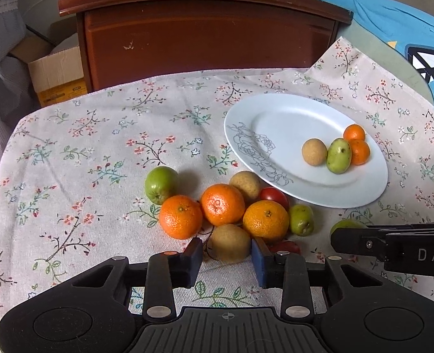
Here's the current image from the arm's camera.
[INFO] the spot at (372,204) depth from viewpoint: 21 cm.
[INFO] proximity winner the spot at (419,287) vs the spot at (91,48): The spot at (419,287).
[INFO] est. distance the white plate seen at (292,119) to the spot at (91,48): 31 cm.
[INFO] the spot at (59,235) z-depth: 16 cm.
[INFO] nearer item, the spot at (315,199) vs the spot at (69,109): The spot at (315,199).
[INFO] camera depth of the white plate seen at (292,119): 30 cm.
